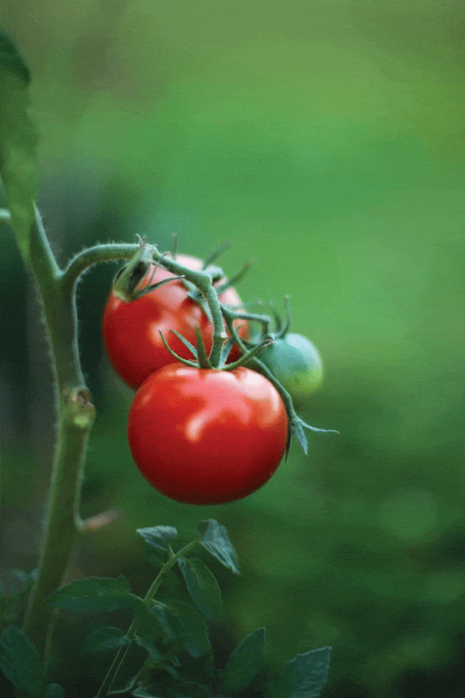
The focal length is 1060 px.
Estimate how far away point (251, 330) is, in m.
0.501
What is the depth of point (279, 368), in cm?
46.3
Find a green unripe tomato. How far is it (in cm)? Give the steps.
Pixel: (294, 365)
Edge pixels: (279, 339), (311, 394)
Apparent span = √((311 − 279)² + (394 − 339)²) = 64 px
True span ≈ 2.8 cm
Depth = focal length × true span / apparent span = 1060 × 2.8 / 64 = 46.4 cm
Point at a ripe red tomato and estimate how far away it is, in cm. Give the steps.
Pixel: (207, 432)
Edge pixels: (128, 429), (287, 435)
Apparent span = √((287 − 128)² + (435 − 429)²) = 159 px
True span ≈ 6.4 cm
Depth = focal length × true span / apparent span = 1060 × 6.4 / 159 = 42.7 cm
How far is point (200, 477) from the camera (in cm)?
42.8
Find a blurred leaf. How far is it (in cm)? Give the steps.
Pixel: (95, 595)
Edge pixels: (49, 597), (141, 599)
Apparent span = √((141 − 49)² + (599 − 597)²) = 92 px
True span ≈ 3.9 cm
Depth = focal length × true span / apparent span = 1060 × 3.9 / 92 = 44.9 cm
